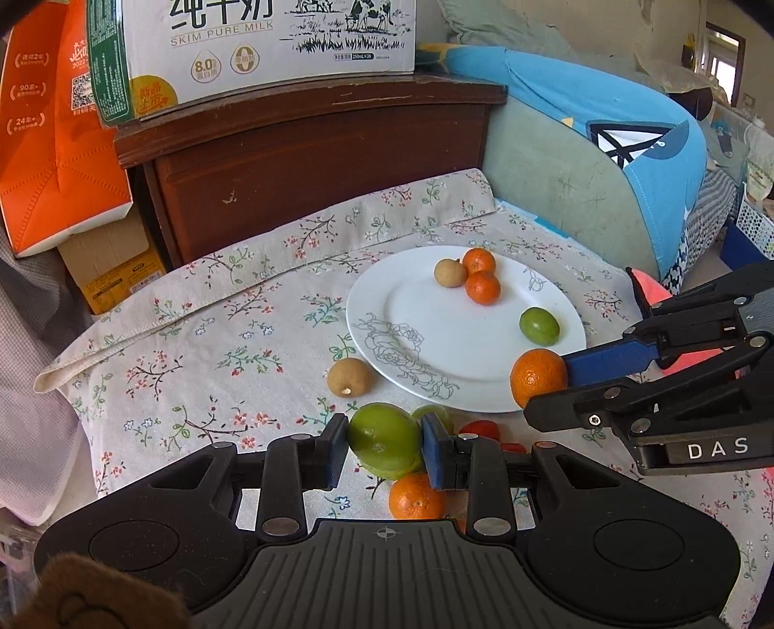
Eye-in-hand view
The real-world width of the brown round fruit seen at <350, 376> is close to 3 cm.
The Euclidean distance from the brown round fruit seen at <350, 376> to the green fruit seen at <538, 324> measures 15 cm.
